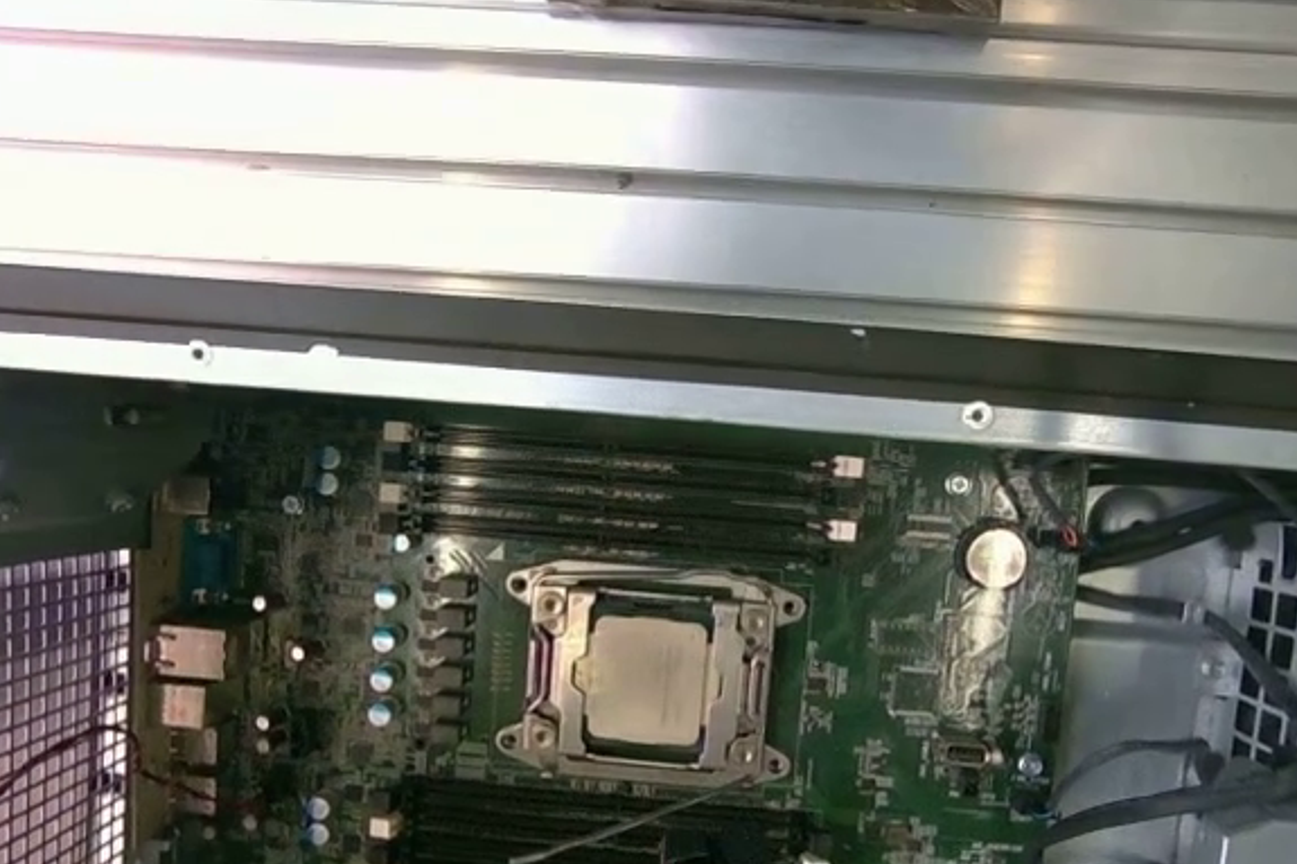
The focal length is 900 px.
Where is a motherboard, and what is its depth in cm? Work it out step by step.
Position in the image: (510, 632)
Edges: (160, 692), (1054, 748)
Size in the image = √((1054 - 160)² + (748 - 692)²) = 896 px
Physical size ≈ 30.5 cm
Distance = focal length · physical size / size in the image = 900 · 30.5 / 896 = 30.6 cm
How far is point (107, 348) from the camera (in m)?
0.162
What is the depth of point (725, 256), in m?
0.328
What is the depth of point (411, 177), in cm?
32.8
